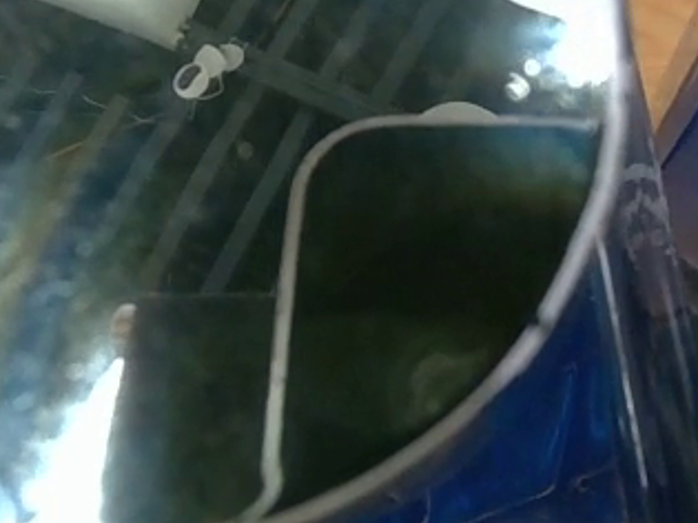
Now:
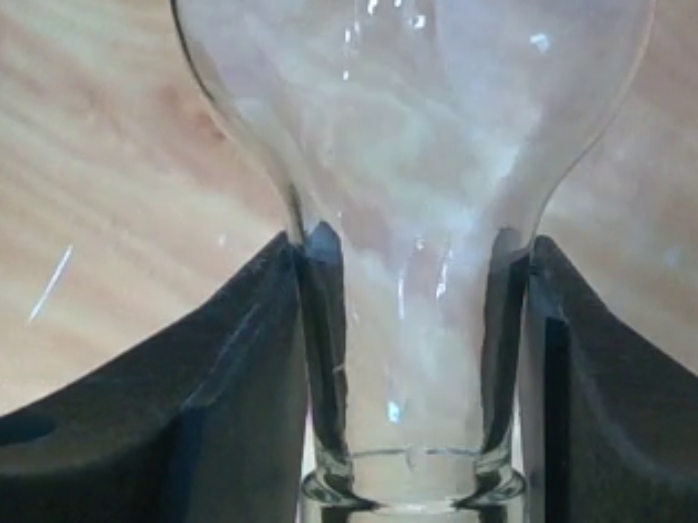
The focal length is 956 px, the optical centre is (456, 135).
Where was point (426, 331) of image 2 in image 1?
out of view
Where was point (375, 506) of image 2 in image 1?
out of view
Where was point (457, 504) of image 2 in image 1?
out of view
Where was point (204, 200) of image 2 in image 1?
out of view
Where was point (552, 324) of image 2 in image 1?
on the gripper
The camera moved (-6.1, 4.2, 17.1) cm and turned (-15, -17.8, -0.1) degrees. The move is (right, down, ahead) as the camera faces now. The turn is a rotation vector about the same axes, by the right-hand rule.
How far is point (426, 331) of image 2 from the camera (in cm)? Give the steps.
Match in image 1: out of view, so can't triangulate
Estimated depth ≈ 12.3 cm
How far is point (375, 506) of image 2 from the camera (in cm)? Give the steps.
Match in image 1: out of view, so can't triangulate
Estimated depth ≈ 11.8 cm
